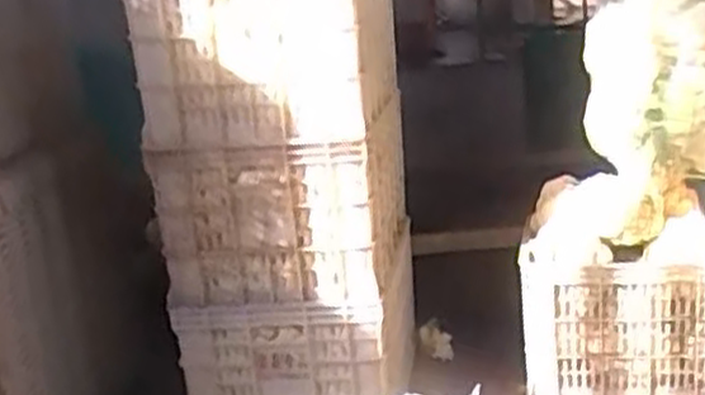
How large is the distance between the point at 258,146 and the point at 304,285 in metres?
0.237

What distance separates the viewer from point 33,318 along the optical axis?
1.537 m

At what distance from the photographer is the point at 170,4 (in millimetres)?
1492

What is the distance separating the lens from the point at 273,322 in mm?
1577

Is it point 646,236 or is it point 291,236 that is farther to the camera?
point 646,236

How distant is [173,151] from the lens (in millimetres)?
1527

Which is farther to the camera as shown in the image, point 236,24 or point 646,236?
point 646,236

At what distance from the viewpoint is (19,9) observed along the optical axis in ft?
5.628

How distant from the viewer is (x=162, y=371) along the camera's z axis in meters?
1.889

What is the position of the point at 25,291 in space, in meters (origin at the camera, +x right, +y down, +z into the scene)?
(-0.495, 0.147, 1.530)

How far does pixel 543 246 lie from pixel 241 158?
574 millimetres

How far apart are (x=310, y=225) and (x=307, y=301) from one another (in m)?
0.127

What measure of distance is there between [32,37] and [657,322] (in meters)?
1.186

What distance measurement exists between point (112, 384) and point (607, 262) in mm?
912

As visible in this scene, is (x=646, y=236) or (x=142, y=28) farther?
(x=646, y=236)

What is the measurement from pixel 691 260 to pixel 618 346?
20.5 cm

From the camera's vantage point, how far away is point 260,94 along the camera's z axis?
1.497 meters

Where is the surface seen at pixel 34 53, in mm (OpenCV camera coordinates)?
(-537, -243, 1738)

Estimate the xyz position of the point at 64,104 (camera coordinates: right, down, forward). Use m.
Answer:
(-0.529, -0.169, 1.869)

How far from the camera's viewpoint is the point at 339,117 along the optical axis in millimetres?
1497

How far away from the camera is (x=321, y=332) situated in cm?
156.8
